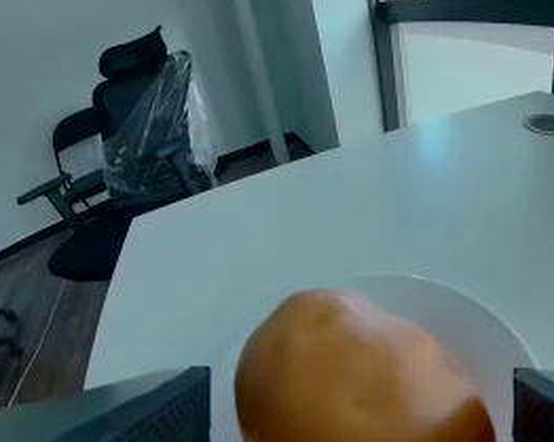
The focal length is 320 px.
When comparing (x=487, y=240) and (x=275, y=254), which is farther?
(x=275, y=254)

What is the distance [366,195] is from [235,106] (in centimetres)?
216.3

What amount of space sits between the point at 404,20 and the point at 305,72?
66.9 cm

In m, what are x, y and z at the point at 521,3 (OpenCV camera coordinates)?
(0.561, -0.536, 0.529)

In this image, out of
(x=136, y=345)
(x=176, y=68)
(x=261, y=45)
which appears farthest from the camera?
(x=261, y=45)

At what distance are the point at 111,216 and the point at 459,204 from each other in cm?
128.7

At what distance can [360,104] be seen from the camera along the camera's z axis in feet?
4.464

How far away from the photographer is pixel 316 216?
0.264 meters

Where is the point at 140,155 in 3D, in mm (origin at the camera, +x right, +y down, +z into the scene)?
(-566, -263, 1302)

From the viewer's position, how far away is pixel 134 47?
1308 millimetres

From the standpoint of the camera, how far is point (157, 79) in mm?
1269

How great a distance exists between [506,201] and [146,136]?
4.410 ft

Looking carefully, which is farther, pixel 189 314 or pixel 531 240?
pixel 189 314

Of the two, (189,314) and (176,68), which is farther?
(176,68)

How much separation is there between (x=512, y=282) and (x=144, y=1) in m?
2.411

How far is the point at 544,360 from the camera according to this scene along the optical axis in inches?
4.29

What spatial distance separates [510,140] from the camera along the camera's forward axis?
26.8 centimetres

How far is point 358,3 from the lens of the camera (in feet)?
3.711

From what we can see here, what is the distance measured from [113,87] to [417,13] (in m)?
1.310

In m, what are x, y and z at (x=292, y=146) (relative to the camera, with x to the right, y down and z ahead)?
(0.105, -0.533, 2.278)

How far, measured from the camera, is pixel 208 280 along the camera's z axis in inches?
9.51

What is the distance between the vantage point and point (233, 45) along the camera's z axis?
2043mm

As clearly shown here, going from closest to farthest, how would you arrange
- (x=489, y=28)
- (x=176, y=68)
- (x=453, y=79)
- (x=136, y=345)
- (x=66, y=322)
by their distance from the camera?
(x=136, y=345), (x=489, y=28), (x=453, y=79), (x=176, y=68), (x=66, y=322)
